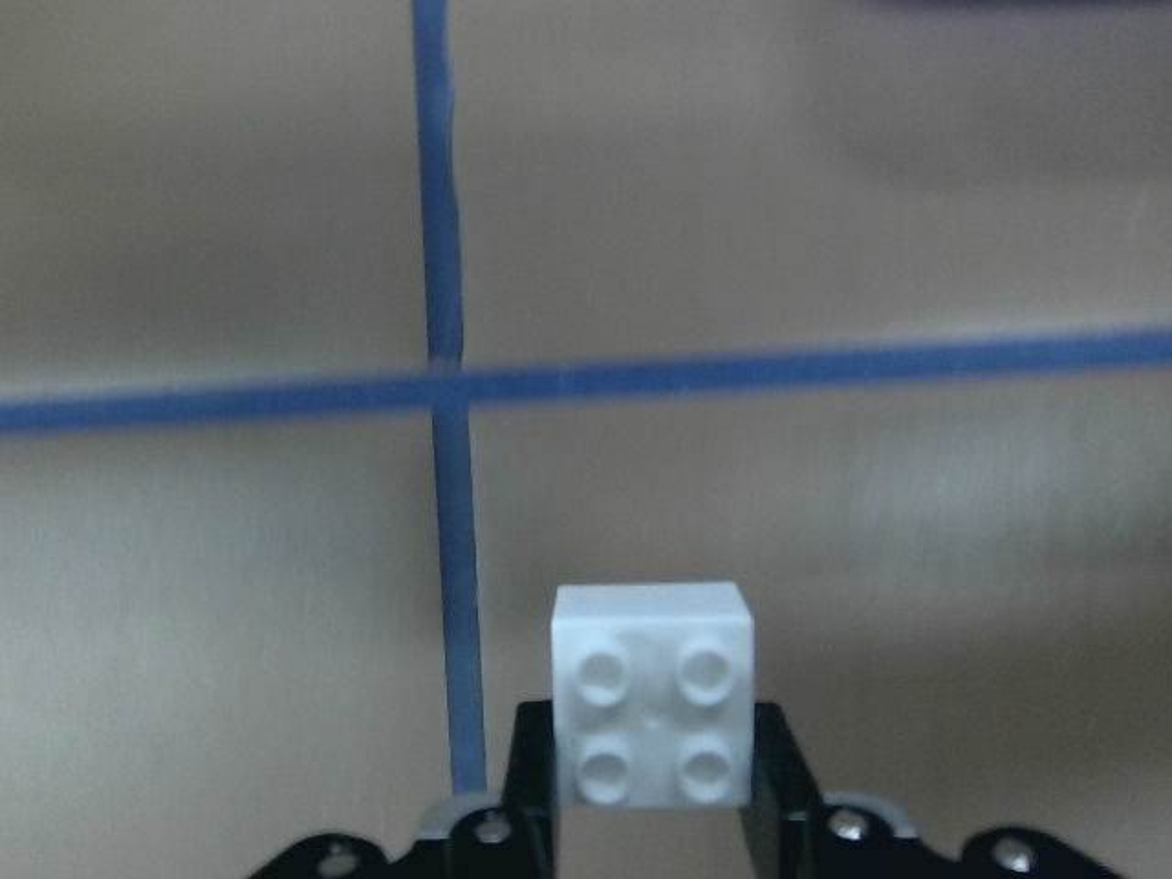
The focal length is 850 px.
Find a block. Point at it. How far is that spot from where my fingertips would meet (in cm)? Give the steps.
Where the fingertips would meet: pixel (656, 747), depth ≈ 16.0 cm
Block: pixel (652, 660), depth ≈ 13.7 cm
Forward = object depth − fingertip depth = 13.7 − 16.0 = -2.3 cm
Right of the fingertips ≈ -0.2 cm
Down from the fingertips ≈ -2.2 cm
Distance = √(forward² + right² + down²) = √((-2.3)² + (-0.2)² + (-2.2)²) = 3.2 cm
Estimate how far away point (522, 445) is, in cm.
24.1
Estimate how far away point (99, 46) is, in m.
0.244
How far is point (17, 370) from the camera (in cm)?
24.7
